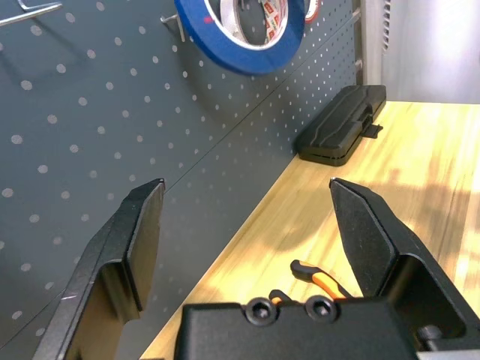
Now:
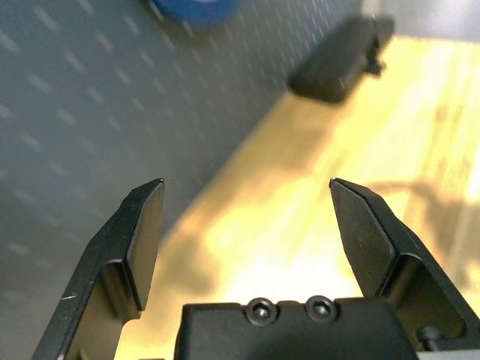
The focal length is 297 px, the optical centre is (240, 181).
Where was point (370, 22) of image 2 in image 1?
[363, 92]
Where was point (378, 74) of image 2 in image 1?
[375, 135]
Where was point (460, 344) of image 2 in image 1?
on the gripper
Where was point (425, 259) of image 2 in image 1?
on the gripper
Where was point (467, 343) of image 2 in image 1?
on the gripper
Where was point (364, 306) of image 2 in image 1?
on the gripper
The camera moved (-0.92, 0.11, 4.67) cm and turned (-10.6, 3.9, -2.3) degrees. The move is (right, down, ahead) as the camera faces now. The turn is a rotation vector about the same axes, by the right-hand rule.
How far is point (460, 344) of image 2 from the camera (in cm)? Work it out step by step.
Same point in image 1: it moves with the camera, so can't triangulate
Estimated depth: about 6.3 cm
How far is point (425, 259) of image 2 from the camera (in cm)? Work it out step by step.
Same point in image 1: it moves with the camera, so can't triangulate
Estimated depth: about 8.0 cm
